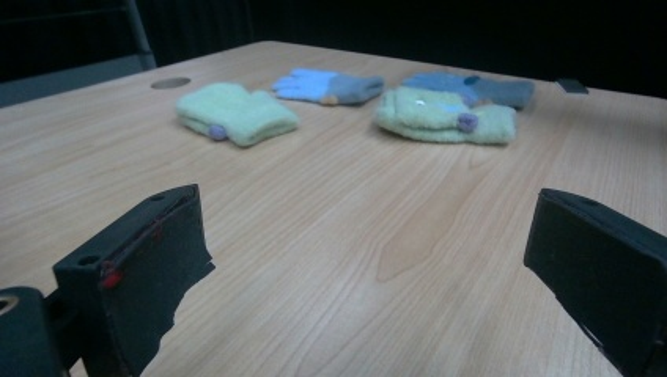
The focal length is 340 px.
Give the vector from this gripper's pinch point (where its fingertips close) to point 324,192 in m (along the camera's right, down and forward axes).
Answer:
(-0.015, -0.005, 0.116)

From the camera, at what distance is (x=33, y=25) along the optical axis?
1.26 m

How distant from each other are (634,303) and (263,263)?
149 mm

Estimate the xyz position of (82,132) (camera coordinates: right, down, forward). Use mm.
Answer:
(-239, -54, 323)

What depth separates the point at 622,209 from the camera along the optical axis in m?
0.20

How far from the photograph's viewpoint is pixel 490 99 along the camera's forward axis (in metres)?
0.33

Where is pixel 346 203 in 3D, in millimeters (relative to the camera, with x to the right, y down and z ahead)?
(8, 9, 218)

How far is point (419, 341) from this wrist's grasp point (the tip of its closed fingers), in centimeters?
6.6

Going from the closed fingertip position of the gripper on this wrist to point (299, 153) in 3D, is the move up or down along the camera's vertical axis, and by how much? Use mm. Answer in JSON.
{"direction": "up", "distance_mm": 36}

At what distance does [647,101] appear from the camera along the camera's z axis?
34.4 cm

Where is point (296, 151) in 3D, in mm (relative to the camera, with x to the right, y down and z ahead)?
(-30, -30, 278)

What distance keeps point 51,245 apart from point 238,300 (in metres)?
0.12

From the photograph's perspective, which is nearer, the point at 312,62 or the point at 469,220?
the point at 469,220

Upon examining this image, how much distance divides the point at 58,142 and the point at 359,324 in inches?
12.66

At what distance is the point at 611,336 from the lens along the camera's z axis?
0.07 metres

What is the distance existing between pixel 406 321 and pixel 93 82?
1.72 meters

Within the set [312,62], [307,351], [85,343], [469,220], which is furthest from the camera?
[312,62]

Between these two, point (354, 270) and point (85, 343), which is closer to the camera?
point (85, 343)

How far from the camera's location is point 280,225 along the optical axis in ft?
0.67

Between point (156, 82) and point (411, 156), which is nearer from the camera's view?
point (411, 156)

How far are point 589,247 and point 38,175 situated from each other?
338mm

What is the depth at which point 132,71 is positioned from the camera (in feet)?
5.01

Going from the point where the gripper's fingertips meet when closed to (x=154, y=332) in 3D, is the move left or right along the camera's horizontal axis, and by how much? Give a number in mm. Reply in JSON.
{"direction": "left", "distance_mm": 48}

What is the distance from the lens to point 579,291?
0.245 feet

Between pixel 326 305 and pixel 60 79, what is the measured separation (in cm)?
167.4

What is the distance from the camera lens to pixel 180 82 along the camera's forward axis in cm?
44.5

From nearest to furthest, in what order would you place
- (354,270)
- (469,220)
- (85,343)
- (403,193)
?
1. (85,343)
2. (354,270)
3. (469,220)
4. (403,193)
